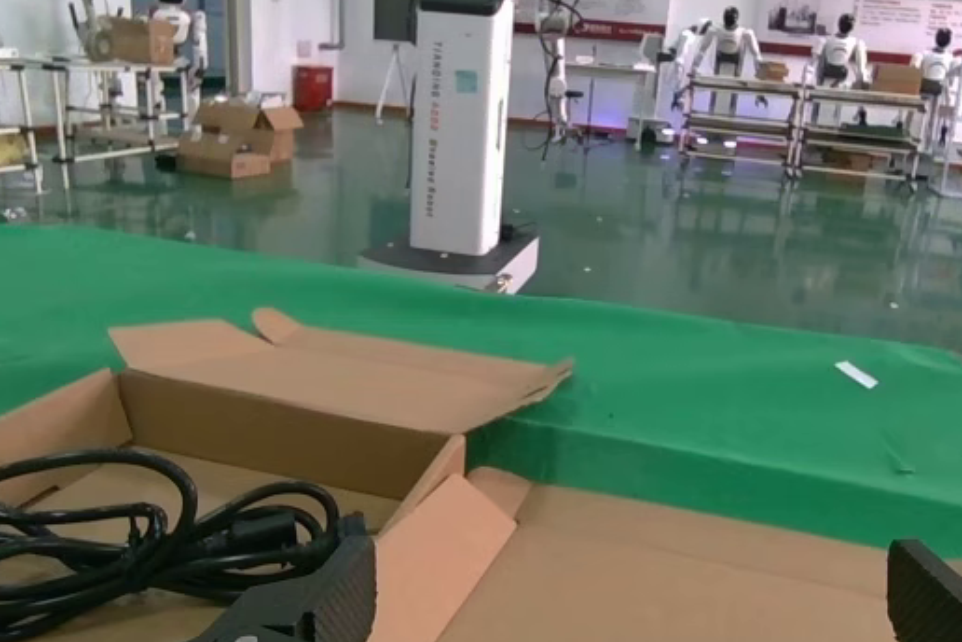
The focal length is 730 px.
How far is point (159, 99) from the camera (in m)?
4.897
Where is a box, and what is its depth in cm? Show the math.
Location: (138, 41)
Opposite edges: (94, 38), (174, 44)
Apparent size = √((174 - 94)² + (44 - 38)²) = 80 px
Actual size ≈ 48.9 cm
Depth = focal length · actual size / apparent size = 730 · 48.9 / 80 = 446.2 cm
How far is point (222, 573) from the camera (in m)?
0.360
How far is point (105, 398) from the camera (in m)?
0.478
